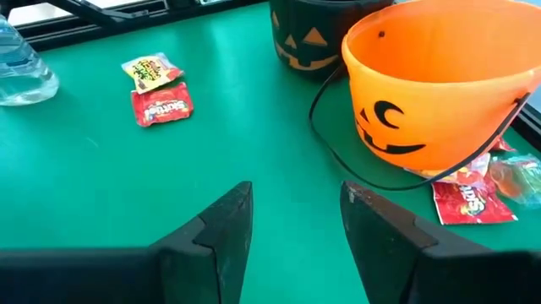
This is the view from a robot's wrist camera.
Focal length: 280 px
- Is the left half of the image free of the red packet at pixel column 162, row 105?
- No.
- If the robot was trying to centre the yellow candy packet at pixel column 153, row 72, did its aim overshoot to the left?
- No.
